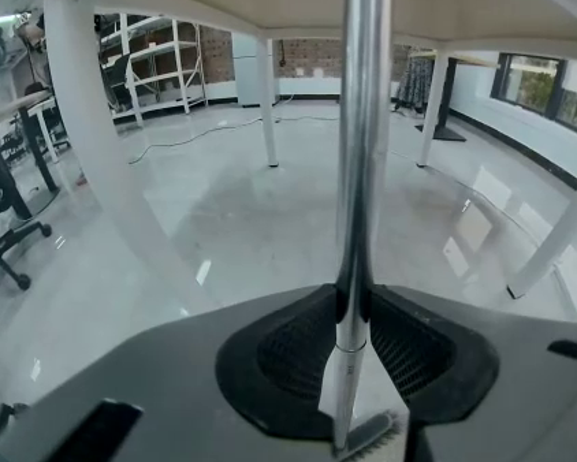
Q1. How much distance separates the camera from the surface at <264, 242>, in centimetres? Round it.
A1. 74cm.

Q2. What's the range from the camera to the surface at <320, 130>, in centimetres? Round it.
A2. 156cm.

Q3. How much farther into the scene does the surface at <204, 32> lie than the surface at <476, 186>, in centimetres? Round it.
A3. 141cm.

